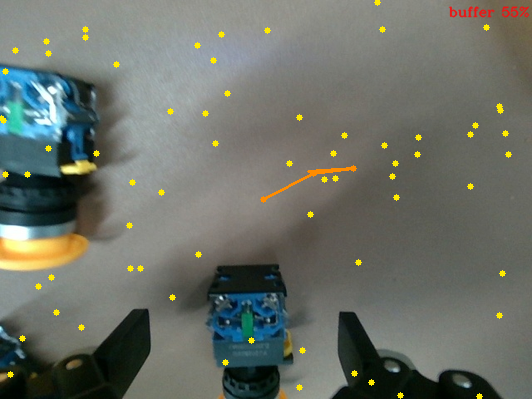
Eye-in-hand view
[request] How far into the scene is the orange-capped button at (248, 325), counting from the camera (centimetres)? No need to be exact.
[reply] 14 cm
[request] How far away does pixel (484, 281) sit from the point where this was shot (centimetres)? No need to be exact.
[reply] 17 cm
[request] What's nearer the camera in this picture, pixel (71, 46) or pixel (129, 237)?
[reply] pixel (71, 46)
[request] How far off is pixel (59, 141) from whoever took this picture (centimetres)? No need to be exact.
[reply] 12 cm
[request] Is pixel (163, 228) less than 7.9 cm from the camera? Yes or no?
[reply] no
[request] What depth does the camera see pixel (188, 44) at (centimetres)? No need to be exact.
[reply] 14 cm
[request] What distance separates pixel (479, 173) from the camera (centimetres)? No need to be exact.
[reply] 16 cm
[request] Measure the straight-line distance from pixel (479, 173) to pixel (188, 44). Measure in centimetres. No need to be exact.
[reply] 15 cm
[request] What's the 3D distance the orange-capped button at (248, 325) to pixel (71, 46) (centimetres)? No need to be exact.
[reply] 14 cm
